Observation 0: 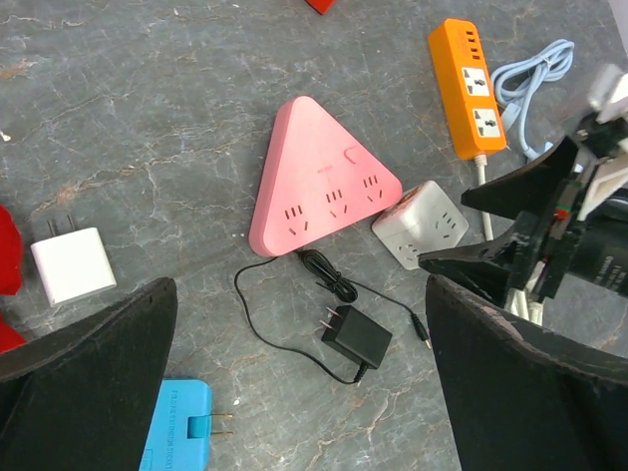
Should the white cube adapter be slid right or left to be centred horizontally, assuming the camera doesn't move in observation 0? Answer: left
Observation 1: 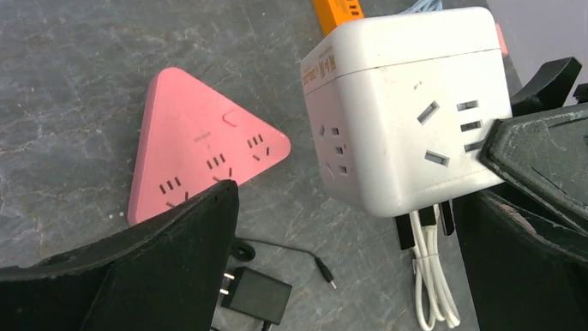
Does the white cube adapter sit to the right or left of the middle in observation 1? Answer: right
